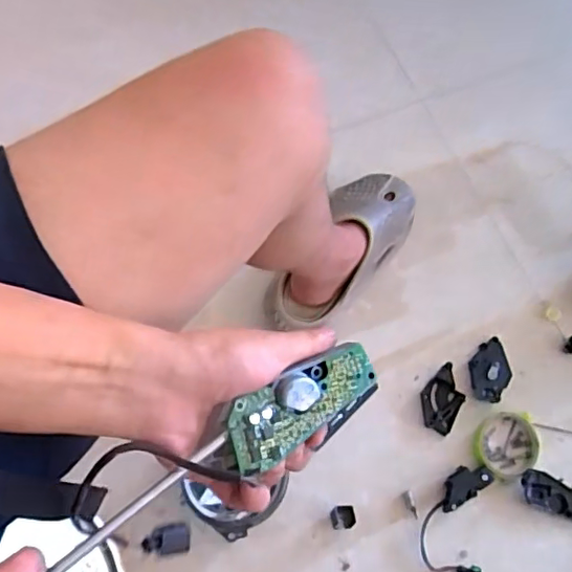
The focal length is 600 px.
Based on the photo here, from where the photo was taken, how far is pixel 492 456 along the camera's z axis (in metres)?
0.816

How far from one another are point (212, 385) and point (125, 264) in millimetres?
79

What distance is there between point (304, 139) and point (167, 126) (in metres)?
0.081

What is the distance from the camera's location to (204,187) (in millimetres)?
328

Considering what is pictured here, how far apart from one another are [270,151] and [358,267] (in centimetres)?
47.3

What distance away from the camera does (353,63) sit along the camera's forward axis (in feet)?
3.332

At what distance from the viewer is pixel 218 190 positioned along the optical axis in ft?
1.084

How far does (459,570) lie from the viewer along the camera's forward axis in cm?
75.7

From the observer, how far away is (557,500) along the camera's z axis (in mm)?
792

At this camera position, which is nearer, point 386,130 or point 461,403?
point 461,403

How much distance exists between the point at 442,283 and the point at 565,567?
0.407 meters

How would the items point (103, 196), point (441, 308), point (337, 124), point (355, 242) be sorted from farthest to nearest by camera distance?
point (337, 124), point (441, 308), point (355, 242), point (103, 196)

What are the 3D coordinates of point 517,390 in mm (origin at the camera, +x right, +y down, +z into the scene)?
(325, 146, 841)

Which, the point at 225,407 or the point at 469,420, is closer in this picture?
the point at 225,407

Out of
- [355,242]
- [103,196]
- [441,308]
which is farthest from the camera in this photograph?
[441,308]

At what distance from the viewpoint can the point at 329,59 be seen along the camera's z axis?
3.318 feet

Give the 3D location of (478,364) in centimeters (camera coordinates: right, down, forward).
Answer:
(27.0, 10.9, 84.1)

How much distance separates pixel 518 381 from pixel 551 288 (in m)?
0.158

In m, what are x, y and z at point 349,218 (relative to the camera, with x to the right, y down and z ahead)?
(0.084, -0.090, 0.800)

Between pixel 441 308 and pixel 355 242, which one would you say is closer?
pixel 355 242

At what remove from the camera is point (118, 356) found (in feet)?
0.987

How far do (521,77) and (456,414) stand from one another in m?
0.594

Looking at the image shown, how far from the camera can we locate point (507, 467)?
808 millimetres
